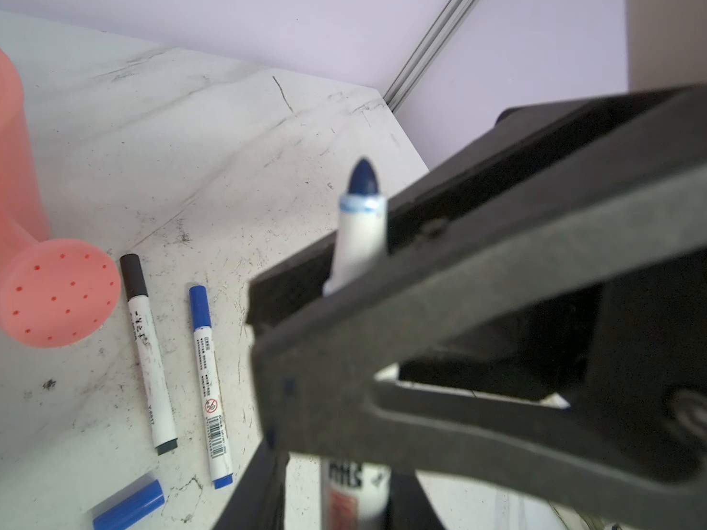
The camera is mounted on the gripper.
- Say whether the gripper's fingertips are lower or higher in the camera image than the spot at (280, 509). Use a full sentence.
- In the camera image, the gripper's fingertips appear higher than the spot at (280, 509).
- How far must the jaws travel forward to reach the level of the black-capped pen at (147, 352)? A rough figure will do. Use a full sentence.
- The fingertips would draw even with the black-capped pen at (147, 352) after a forward move of 11 cm.
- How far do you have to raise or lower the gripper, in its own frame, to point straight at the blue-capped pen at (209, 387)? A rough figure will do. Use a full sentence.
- The up/down offset of the blue-capped pen at (209, 387) from the tool axis, in the gripper's own frame, is 10 cm down.
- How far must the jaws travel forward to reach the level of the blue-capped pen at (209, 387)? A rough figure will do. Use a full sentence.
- The fingertips would draw even with the blue-capped pen at (209, 387) after a forward move of 11 cm.
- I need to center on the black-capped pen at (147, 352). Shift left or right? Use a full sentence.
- The black-capped pen at (147, 352) is positioned to the gripper's left.
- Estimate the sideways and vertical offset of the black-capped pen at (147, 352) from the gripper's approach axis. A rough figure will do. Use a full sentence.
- To line the gripper up with the black-capped pen at (147, 352) in its own frame, it should move 13 cm left and 7 cm down.
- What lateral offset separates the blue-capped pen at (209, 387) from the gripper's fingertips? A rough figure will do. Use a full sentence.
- The left/right gap between the gripper fingers and the blue-capped pen at (209, 387) measures 9 cm left.
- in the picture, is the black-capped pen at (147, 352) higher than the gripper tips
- Yes.
